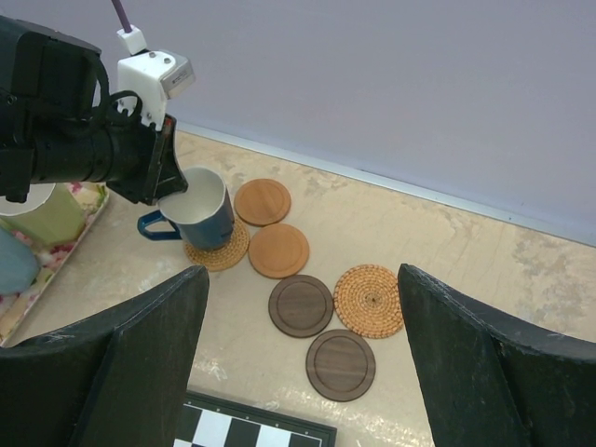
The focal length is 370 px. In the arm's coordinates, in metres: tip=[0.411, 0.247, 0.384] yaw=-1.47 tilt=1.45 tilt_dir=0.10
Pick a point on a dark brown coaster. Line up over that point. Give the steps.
Dark brown coaster: pixel (340, 358)
Spot straight below the gripper: (299, 401)
Offset right in the image ≈ 0.053 m
Offset up in the image ≈ 0.050 m
Image right, in the arm's axes = (cos(yaw), sin(yaw)) = (cos(-1.47), sin(-1.47)) = (0.101, -0.995)
Image up, in the arm's axes = (-sin(yaw), cos(yaw)) = (0.995, 0.101)
Move = offset right · image right + offset up · image up = 0.053 · (0.101, -0.995) + 0.050 · (0.995, 0.101) = (0.055, -0.048) m
New position = tip + move = (0.411, 0.247) + (0.055, -0.048) = (0.466, 0.199) m
Length of the move = √(0.055² + (-0.048)²) = 0.073 m
Lined up to begin with (within 0.02 m)? 0.073 ≥ 0.02, so no
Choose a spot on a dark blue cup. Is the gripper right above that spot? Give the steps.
Dark blue cup: pixel (199, 213)
Spot straight below the gripper: (299, 401)
Offset right in the image ≈ -0.132 m
Offset up in the image ≈ 0.209 m
Image right, in the arm's axes = (cos(yaw), sin(yaw)) = (cos(-1.47), sin(-1.47)) = (0.101, -0.995)
Image up, in the arm's axes = (-sin(yaw), cos(yaw)) = (0.995, 0.101)
Move = offset right · image right + offset up · image up = -0.132 · (0.101, -0.995) + 0.209 · (0.995, 0.101) = (0.195, 0.152) m
New position = tip + move = (0.411, 0.247) + (0.195, 0.152) = (0.606, 0.399) m
Length of the move = √(0.195² + 0.152²) = 0.247 m
Lined up (within 0.02 m)? 0.247 ≥ 0.02, so no
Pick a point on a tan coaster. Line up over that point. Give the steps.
Tan coaster: pixel (365, 297)
Spot straight below the gripper: (299, 401)
Offset right in the image ≈ 0.093 m
Offset up in the image ≈ 0.134 m
Image right, in the arm's axes = (cos(yaw), sin(yaw)) = (cos(-1.47), sin(-1.47)) = (0.101, -0.995)
Image up, in the arm's axes = (-sin(yaw), cos(yaw)) = (0.995, 0.101)
Move = offset right · image right + offset up · image up = 0.093 · (0.101, -0.995) + 0.134 · (0.995, 0.101) = (0.143, -0.079) m
New position = tip + move = (0.411, 0.247) + (0.143, -0.079) = (0.554, 0.168) m
Length of the move = √(0.143² + (-0.079)²) = 0.163 m
Lined up to begin with (within 0.02 m)? 0.163 ≥ 0.02, so no
